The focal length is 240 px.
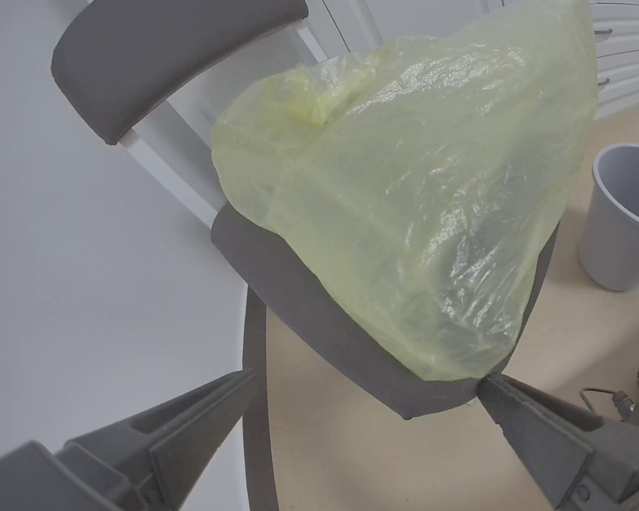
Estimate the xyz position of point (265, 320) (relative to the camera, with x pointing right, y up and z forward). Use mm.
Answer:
(-187, -217, 823)

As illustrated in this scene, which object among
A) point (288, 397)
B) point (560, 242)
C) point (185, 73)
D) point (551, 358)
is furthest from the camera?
point (288, 397)

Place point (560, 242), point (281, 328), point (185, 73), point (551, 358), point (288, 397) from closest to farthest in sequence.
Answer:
point (185, 73) < point (551, 358) < point (560, 242) < point (288, 397) < point (281, 328)

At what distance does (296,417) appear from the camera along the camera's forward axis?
1.890ft

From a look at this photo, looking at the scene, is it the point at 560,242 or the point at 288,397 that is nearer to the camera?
the point at 560,242

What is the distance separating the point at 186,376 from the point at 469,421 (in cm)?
60.3

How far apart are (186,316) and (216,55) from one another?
54.3 centimetres

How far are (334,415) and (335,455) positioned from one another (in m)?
0.096

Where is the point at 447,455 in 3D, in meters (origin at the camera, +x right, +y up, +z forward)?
(0.229, -0.393, 0.343)

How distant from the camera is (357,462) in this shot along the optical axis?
1.418 feet

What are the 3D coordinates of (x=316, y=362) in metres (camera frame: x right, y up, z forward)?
(-0.014, -0.288, 0.633)

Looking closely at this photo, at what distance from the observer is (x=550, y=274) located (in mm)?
391

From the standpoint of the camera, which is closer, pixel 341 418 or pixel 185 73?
pixel 185 73

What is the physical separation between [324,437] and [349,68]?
0.713 m

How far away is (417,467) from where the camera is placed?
0.362 meters

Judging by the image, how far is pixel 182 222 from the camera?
0.678 m

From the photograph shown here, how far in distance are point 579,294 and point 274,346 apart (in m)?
0.830

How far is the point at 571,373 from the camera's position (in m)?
0.275

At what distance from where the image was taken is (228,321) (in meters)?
0.684

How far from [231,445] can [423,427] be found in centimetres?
44.3

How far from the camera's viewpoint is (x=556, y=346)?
0.321 m

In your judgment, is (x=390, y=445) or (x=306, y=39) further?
(x=390, y=445)

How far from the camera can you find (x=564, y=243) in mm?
400
